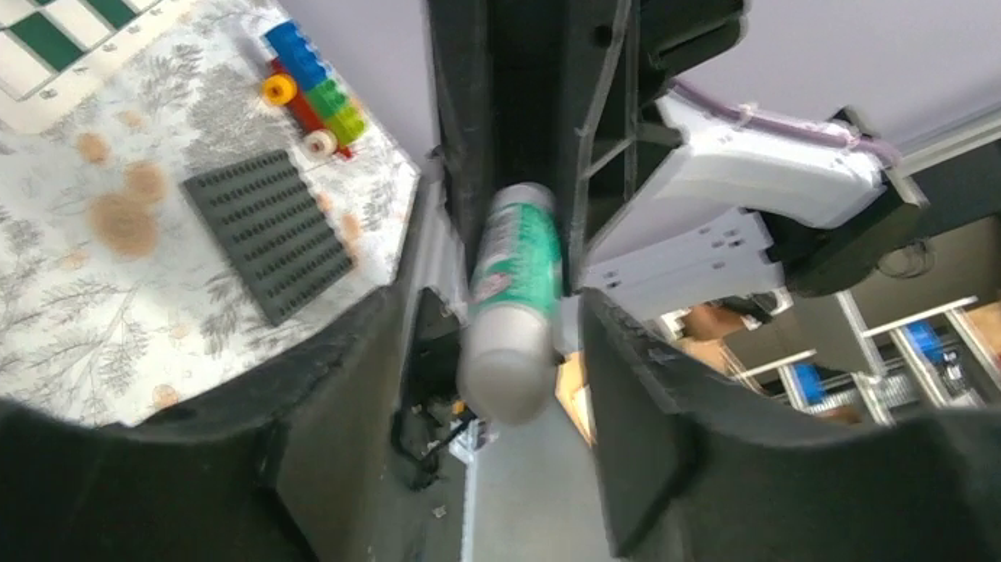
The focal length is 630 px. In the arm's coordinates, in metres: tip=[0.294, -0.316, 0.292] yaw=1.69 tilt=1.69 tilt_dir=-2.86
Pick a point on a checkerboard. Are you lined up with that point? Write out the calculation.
Checkerboard: at (28, 44)
Going straight down, the gripper lands at: (484, 299)
Error right in the image ≈ -0.128 m
Error up in the image ≈ 0.275 m
Image right, in the arm's axes = (cos(yaw), sin(yaw)) = (cos(1.69), sin(1.69)) = (-0.119, 0.993)
Image up, in the arm's axes = (-sin(yaw), cos(yaw)) = (-0.993, -0.119)
Move = error right * image right + error up * image up = -0.128 * (-0.119, 0.993) + 0.275 * (-0.993, -0.119) = (-0.258, -0.160) m
New position = tip + move = (0.294, -0.316) + (-0.258, -0.160) = (0.036, -0.476) m
Length of the move = sqrt((-0.258)^2 + (-0.160)^2) = 0.304 m
Lined up (within 0.02 m)? 0.304 >= 0.02, so no
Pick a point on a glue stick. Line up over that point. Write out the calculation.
Glue stick: at (506, 367)
Going straight down, the gripper lands at: (484, 299)
Error right in the image ≈ -0.009 m (measured in the arm's xy plane; from this camera angle, the point appears right of the landing spot)
Error up in the image ≈ -0.032 m
Image right, in the arm's axes = (cos(yaw), sin(yaw)) = (cos(1.69), sin(1.69)) = (-0.119, 0.993)
Image up, in the arm's axes = (-sin(yaw), cos(yaw)) = (-0.993, -0.119)
Move = error right * image right + error up * image up = -0.009 * (-0.119, 0.993) + (-0.032) * (-0.993, -0.119) = (0.033, -0.005) m
New position = tip + move = (0.294, -0.316) + (0.033, -0.005) = (0.327, -0.321) m
Length of the move = sqrt(0.033^2 + (-0.005)^2) = 0.033 m
Lined up to begin with (within 0.02 m)? 0.033 >= 0.02, so no
